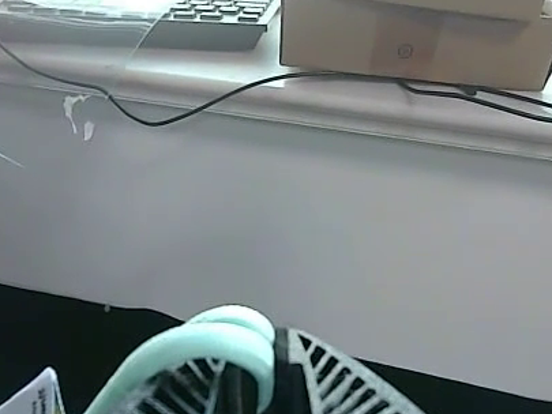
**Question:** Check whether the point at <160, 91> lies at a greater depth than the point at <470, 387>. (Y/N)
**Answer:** N.

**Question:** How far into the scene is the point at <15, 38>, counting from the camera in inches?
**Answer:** 18.8 inches.

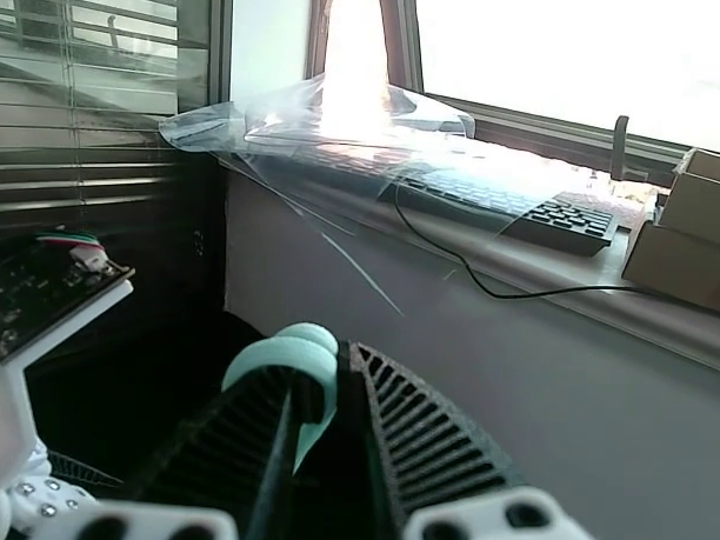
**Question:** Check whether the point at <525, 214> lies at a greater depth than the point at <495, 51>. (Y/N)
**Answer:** N.

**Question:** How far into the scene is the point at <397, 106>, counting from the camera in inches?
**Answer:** 26.7 inches.

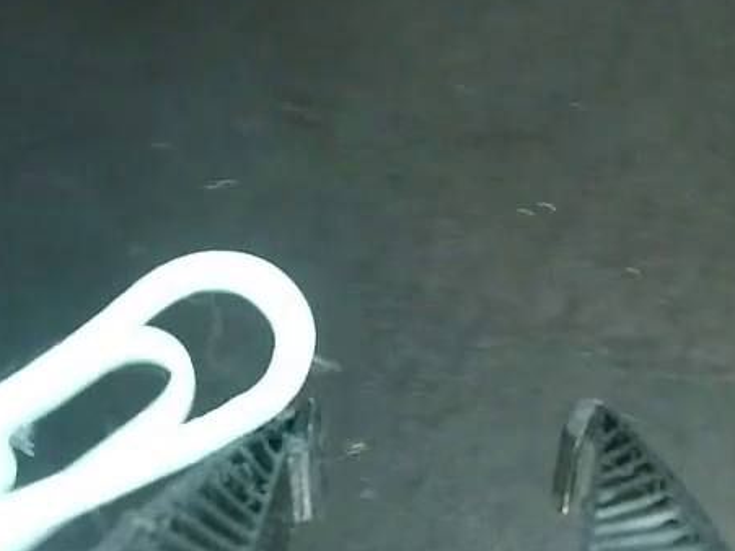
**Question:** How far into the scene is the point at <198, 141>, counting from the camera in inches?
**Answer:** 9.2 inches.

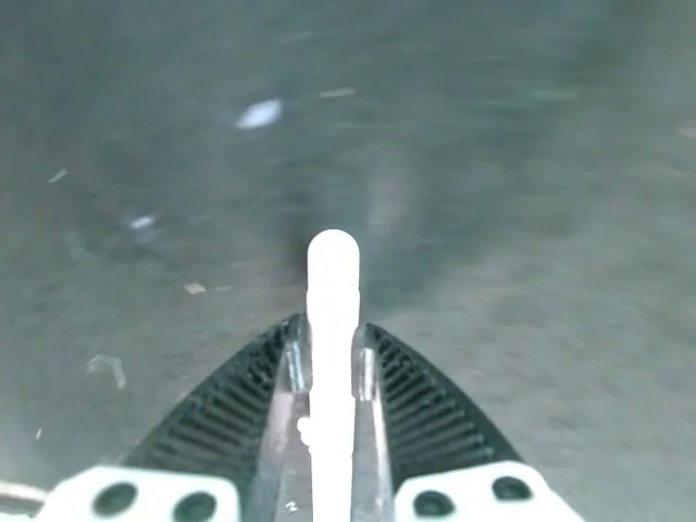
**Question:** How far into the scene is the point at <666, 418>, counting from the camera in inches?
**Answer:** 6.2 inches.

